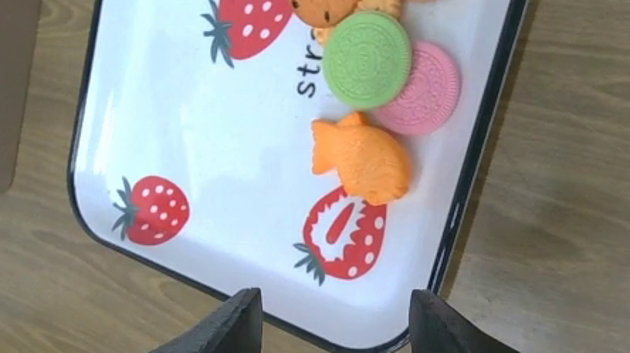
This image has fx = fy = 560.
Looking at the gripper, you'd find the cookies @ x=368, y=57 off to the right in this shot.
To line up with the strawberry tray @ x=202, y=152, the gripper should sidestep left.
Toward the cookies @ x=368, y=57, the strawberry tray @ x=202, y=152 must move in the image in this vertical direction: up.
